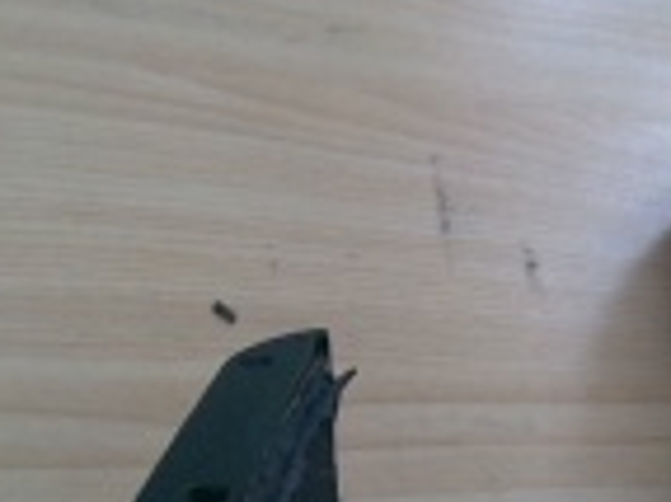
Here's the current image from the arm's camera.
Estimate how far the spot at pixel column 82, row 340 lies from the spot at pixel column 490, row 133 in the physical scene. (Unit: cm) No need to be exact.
approx. 13 centimeters

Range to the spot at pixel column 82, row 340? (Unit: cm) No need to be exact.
approx. 21 centimeters

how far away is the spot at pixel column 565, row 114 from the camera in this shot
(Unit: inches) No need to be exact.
approx. 12 inches

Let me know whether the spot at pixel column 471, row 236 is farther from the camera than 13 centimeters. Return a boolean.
true

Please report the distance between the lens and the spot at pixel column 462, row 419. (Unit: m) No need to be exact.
approx. 0.21 meters

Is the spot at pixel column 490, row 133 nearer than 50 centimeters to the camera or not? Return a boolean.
true

